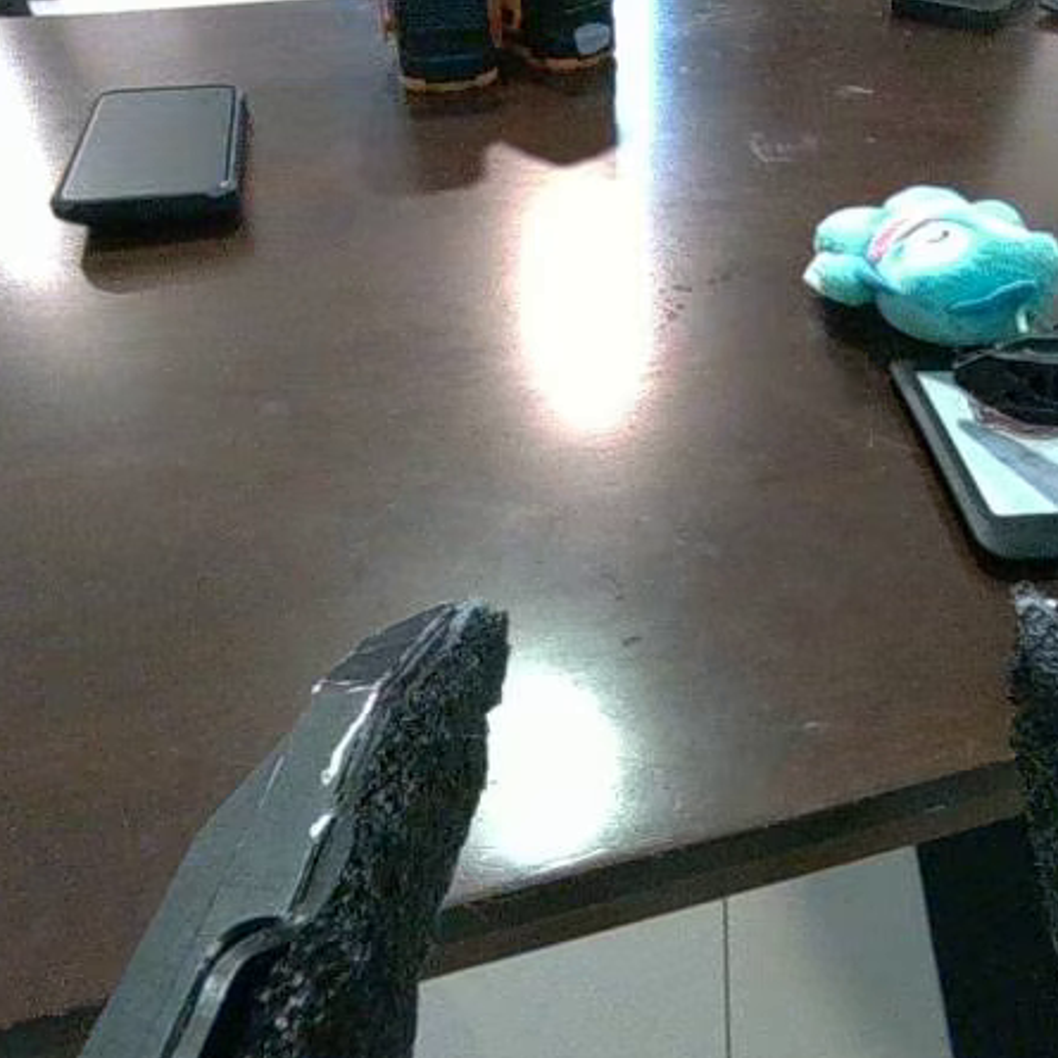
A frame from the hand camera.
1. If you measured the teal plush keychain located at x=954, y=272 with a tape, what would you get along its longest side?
0.095 m.
